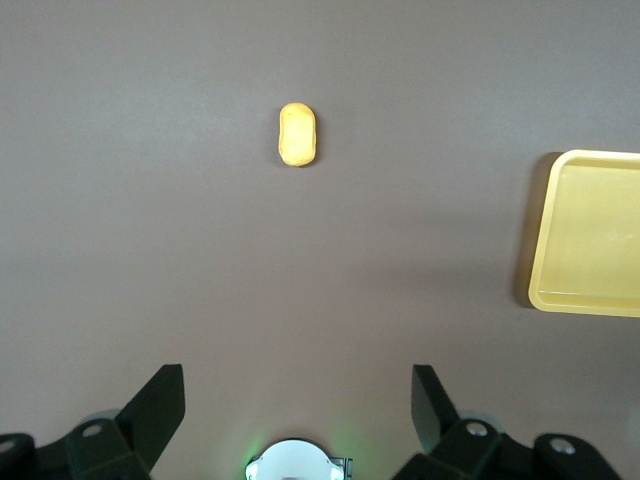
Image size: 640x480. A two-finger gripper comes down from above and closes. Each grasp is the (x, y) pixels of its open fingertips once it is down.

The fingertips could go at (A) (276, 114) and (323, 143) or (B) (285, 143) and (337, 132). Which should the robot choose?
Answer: A

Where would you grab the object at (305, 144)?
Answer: [[274, 135], [322, 136]]

